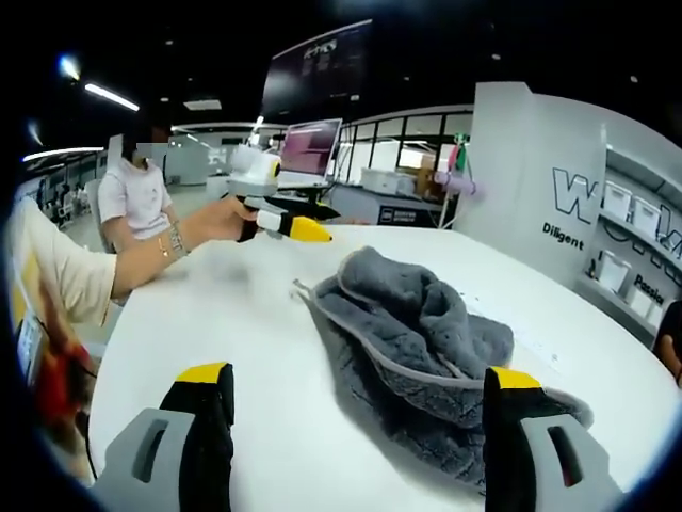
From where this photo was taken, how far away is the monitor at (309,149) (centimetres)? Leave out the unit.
77.6
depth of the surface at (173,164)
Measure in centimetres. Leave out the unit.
412.8
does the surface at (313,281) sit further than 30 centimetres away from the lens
Yes.
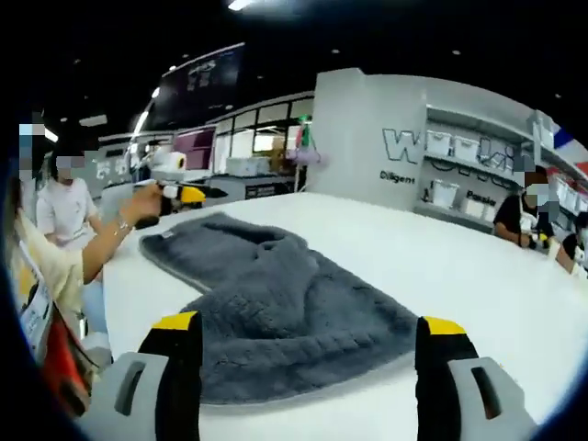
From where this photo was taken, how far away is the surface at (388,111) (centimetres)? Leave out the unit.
221.7
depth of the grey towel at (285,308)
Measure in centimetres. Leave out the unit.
19.8
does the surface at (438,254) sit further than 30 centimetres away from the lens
Yes.
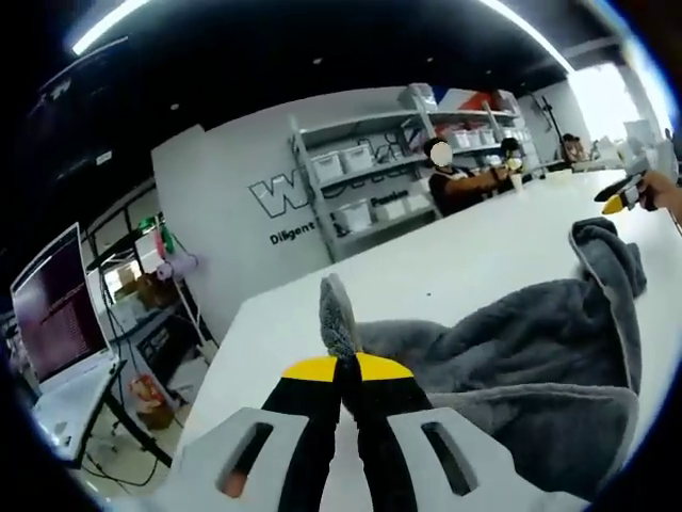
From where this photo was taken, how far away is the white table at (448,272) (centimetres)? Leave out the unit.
46.9
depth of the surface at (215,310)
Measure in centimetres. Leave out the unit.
219.6
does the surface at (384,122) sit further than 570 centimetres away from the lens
No.
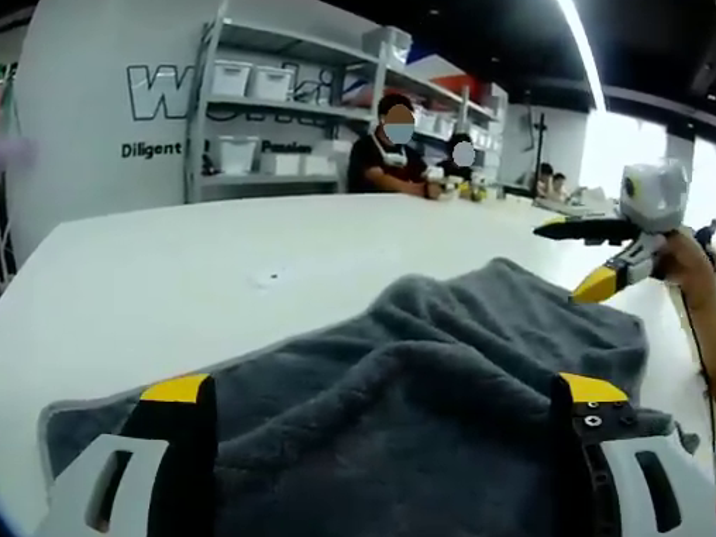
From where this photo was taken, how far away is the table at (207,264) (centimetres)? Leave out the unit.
42.7
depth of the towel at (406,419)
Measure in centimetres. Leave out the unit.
19.4
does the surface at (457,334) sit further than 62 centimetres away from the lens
No.
